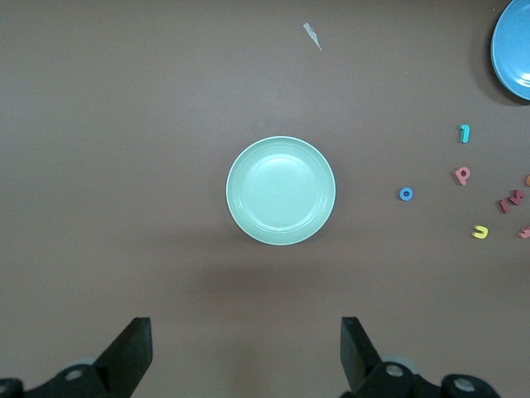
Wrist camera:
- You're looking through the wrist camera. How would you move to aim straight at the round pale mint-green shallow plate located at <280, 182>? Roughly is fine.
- Right: 3 cm, up: 6 cm
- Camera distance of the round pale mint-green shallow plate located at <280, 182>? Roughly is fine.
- Approx. 60 cm
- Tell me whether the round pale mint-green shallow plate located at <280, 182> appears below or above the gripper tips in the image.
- Above
